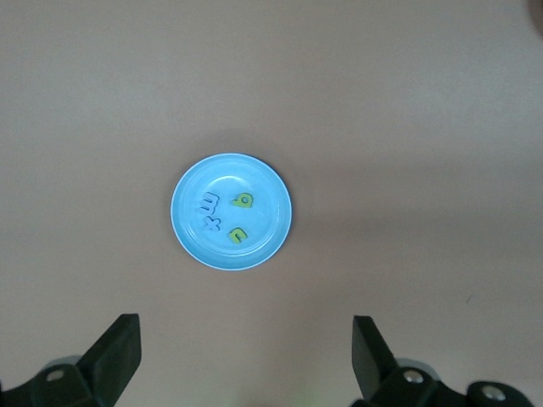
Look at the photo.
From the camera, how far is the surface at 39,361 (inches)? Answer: 26.5 inches.
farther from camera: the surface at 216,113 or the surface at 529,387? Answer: The surface at 529,387.
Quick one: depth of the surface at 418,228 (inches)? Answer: 25.3 inches.
